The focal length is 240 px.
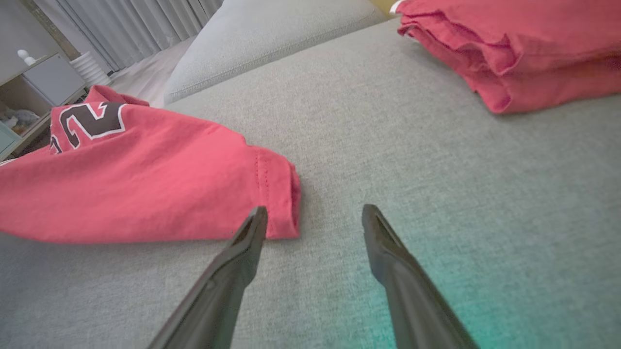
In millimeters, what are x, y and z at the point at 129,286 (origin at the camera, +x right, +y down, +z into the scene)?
(-107, 54, 138)

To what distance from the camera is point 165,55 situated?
2662 millimetres

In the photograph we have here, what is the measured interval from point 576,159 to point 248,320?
0.17 metres

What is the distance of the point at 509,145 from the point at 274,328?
0.15 m

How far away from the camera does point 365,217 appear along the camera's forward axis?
0.324 feet

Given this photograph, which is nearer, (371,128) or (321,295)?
(321,295)

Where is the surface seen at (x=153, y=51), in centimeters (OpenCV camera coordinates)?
(-201.9, -184.1, 297.4)

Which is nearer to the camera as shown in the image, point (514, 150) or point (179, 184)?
point (514, 150)

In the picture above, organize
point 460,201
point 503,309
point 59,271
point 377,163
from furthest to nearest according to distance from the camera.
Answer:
point 59,271
point 377,163
point 460,201
point 503,309

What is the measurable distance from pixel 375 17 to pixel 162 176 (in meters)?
0.55

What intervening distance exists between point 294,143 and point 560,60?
158mm

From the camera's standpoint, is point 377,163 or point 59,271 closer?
point 377,163

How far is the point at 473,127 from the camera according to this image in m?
0.14

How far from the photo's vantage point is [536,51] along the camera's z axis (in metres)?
0.12

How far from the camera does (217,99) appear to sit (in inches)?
10.77

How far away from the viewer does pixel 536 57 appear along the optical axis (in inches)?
4.68

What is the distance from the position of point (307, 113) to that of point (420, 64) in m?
0.10

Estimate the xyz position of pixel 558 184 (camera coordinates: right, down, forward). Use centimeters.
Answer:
(11.4, -0.5, 10.6)

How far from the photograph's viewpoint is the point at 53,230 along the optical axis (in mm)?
151

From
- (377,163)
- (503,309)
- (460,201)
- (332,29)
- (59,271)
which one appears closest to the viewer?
(503,309)

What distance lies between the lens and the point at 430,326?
0.202ft

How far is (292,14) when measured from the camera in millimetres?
540
